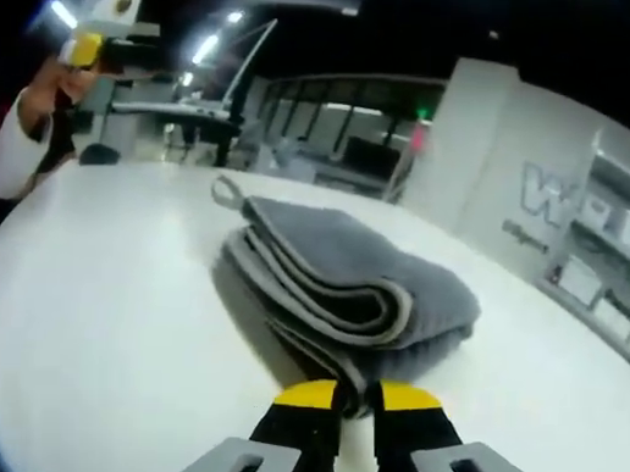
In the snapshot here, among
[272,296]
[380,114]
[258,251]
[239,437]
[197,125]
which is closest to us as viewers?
[239,437]

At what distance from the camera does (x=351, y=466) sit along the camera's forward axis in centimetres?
8.4

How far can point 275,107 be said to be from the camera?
214.13 inches

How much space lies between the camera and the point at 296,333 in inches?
5.16

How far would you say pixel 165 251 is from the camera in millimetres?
207

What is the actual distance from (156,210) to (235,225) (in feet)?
0.347

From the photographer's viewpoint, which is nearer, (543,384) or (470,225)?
(543,384)

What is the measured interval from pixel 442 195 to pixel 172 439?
9.318 feet

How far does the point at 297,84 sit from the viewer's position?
16.385 feet

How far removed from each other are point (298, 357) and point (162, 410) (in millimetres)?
90

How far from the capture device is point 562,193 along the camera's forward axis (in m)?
1.556

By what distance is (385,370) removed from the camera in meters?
0.110

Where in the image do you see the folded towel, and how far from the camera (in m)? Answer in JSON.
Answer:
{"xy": [352, 287], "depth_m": 0.116}

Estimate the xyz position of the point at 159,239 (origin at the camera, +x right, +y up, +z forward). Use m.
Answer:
(-0.154, 0.000, 0.221)

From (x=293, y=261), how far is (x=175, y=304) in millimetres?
90

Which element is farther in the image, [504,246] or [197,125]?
[504,246]

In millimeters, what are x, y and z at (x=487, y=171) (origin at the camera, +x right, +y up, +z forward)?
(1698, 700, 2117)

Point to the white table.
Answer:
(89, 312)

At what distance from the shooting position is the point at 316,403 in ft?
0.259
